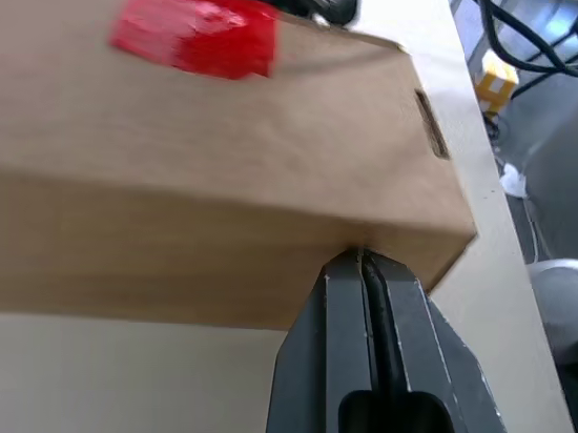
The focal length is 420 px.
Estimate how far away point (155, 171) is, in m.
0.081
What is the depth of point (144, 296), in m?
0.103
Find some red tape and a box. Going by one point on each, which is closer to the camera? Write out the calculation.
Red tape: pixel (209, 33), depth ≈ 11.3 cm
Box: pixel (165, 193), depth ≈ 8.0 cm
Comparison: 8.0 < 11.3
Answer: box
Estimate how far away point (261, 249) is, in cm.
9.2
